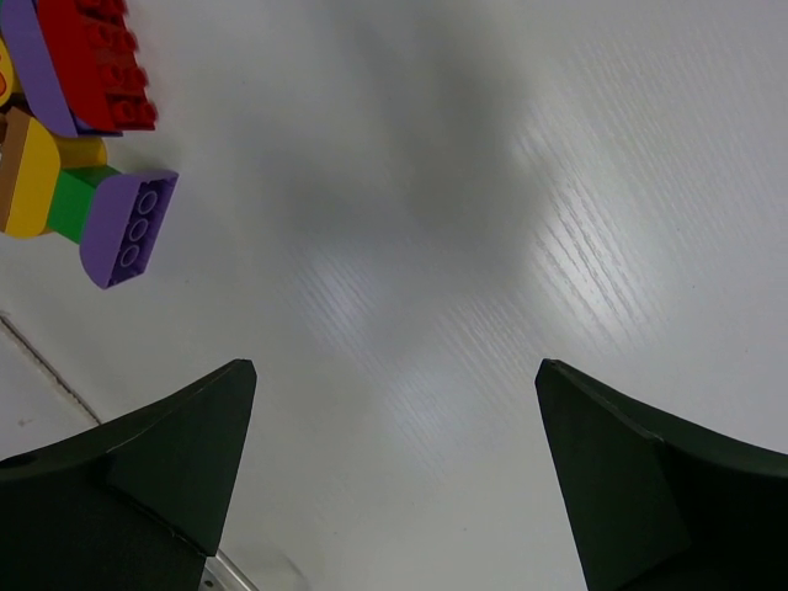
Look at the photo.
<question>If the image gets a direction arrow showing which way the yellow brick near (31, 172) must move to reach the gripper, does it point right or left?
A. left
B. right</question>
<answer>B.</answer>
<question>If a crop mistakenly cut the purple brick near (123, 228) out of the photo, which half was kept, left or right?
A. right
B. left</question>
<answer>A.</answer>
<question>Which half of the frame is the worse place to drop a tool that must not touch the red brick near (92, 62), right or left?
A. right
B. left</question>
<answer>B.</answer>
